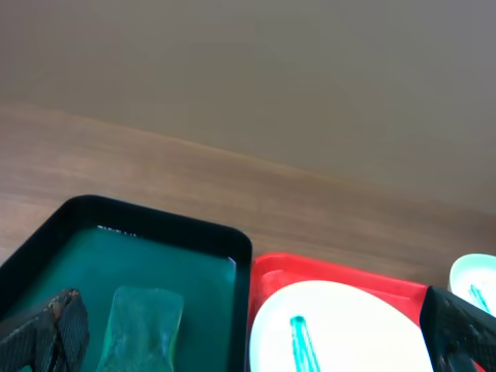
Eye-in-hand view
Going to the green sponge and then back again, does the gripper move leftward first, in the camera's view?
yes

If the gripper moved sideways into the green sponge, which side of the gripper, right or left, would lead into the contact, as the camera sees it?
left

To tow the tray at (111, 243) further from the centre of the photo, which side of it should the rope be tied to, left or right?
left

